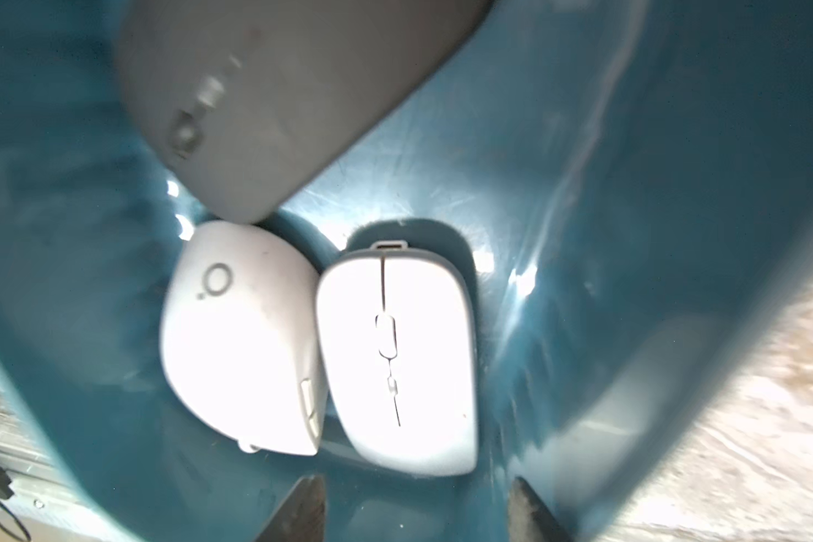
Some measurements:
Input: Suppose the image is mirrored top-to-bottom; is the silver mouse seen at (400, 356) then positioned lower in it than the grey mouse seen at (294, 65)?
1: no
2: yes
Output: 1
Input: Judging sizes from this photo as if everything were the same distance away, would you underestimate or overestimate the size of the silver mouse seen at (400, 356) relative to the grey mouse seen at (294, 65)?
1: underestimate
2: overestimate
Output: 1
